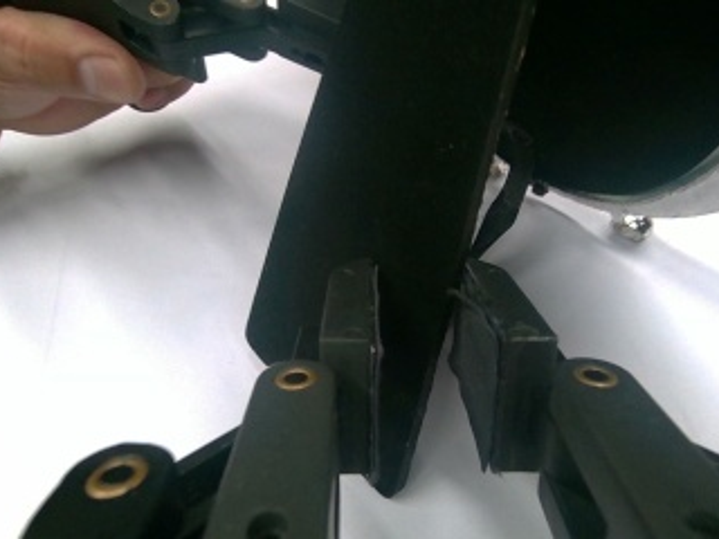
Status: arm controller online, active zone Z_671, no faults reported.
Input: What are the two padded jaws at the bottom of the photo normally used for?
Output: They are used to grip and hold objects.
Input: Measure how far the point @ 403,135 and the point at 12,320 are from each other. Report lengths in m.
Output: 0.174
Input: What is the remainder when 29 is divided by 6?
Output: The remainder is 5
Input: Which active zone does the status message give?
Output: Z_671
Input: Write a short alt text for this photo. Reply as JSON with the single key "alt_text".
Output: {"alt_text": "Dark padded jaws around the end of a flat black object above a white surface, with a person's fingers at the upper left"}
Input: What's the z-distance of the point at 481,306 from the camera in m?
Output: 0.079
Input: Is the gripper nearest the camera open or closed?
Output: The gripper is open, with a gap between its jaws.
